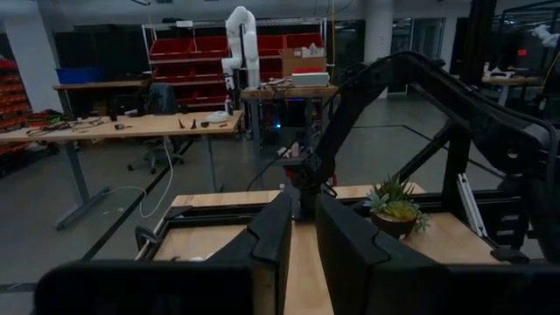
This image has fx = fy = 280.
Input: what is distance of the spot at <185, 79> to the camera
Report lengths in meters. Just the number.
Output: 4.84
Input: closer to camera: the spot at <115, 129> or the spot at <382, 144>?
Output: spot at <115, 129>
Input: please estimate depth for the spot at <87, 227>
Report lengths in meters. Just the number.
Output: 2.48
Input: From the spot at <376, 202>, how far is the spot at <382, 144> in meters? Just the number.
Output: 3.75
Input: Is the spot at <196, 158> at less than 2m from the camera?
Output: No
